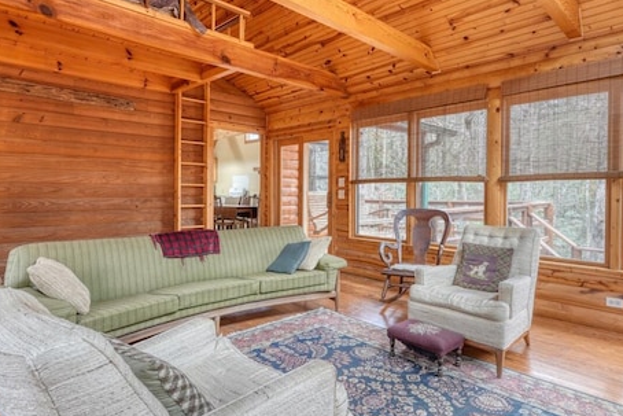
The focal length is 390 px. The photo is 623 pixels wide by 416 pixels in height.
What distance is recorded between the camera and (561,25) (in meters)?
3.11

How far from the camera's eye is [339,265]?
4.06 m

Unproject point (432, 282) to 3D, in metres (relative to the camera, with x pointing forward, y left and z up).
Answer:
(3.14, -1.00, -0.60)

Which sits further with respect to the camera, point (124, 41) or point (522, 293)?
point (124, 41)

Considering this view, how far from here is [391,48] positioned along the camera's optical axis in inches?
155

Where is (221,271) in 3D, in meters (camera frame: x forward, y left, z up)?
(3.92, 0.86, -0.61)

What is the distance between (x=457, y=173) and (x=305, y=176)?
115 inches

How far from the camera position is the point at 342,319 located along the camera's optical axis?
375 cm

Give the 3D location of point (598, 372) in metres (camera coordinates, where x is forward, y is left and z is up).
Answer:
(2.56, -1.98, -1.13)

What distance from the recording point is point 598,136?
3.39 meters

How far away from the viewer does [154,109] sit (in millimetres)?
6102

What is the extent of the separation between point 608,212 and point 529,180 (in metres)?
0.75

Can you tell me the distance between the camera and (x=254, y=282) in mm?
3664

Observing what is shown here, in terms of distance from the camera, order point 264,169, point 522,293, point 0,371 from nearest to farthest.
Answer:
1. point 0,371
2. point 522,293
3. point 264,169

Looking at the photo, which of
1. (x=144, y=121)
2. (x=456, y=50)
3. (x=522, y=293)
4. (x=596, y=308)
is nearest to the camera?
(x=522, y=293)

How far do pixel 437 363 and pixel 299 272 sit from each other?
170cm

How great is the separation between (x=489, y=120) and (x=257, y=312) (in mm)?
3224

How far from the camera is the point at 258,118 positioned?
23.5 feet

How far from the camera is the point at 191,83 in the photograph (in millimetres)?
5918

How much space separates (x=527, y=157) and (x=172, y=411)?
3947 mm

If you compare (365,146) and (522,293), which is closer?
(522,293)

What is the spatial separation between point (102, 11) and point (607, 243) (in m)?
5.01

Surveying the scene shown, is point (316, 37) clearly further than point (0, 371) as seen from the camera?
Yes
